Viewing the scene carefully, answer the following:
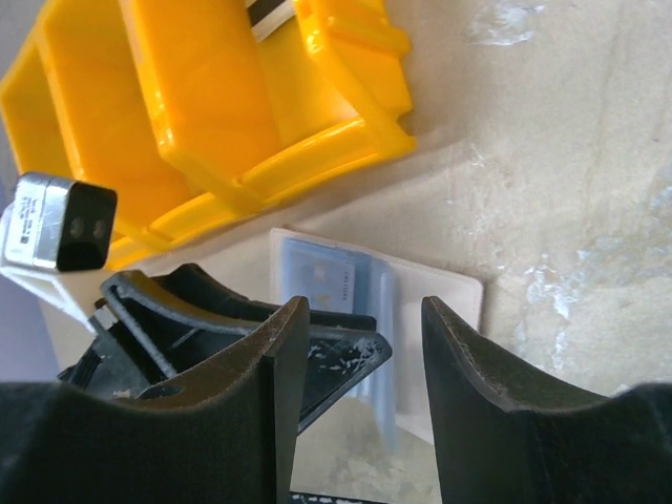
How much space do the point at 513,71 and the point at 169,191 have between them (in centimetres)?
26.7

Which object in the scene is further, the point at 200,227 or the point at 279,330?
the point at 200,227

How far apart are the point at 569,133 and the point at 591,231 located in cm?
4.4

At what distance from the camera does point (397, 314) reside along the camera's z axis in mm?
269

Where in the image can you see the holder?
(442,289)

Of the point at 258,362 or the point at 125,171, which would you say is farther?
the point at 125,171

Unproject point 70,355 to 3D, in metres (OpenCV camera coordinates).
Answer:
(-0.373, 0.146, 0.665)

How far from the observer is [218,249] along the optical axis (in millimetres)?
378

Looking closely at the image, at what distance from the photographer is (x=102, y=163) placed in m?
0.338

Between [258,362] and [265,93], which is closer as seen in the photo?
[258,362]

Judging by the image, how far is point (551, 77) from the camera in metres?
0.192

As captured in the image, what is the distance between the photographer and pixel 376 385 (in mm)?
289

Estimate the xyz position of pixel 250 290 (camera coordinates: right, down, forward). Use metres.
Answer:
(-0.066, 0.030, 0.359)

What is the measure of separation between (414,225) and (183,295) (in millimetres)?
134

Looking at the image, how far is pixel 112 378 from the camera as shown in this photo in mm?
210

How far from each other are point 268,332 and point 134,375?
116 mm

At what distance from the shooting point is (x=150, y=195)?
1.160 feet

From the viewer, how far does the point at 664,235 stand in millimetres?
174
